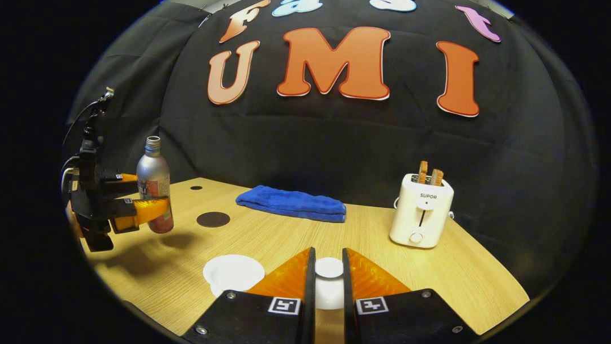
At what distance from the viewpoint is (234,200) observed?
23.95 inches

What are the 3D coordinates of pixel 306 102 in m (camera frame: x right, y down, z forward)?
(-0.001, -0.251, 0.542)

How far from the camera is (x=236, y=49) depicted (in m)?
0.571

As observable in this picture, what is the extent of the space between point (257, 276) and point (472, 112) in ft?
2.259

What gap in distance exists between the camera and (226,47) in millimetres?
585

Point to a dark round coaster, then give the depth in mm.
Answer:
(213, 219), 452 mm

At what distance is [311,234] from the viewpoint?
43.0 cm

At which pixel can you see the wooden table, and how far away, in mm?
[444,280], 196 mm

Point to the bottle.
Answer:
(152, 181)

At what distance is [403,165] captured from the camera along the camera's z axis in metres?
0.503

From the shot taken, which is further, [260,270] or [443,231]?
[443,231]

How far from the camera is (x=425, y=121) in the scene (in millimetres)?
427

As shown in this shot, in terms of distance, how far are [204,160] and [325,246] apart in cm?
73.0

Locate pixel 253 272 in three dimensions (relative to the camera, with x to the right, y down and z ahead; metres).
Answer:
(-0.074, 0.151, 0.202)

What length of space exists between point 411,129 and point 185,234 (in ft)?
2.271

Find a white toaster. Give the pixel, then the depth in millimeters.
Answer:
(420, 209), 307 millimeters

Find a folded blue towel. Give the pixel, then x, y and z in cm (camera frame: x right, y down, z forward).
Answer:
[291, 203], at (-4.6, 11.3, 56.5)

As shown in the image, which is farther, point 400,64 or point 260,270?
point 400,64

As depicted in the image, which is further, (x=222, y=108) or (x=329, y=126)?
(x=222, y=108)

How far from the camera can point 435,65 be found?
0.347 m

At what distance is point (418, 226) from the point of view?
31.4cm

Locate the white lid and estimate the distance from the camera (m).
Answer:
(329, 268), 0.114 m

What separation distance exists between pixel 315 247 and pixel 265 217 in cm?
20.4
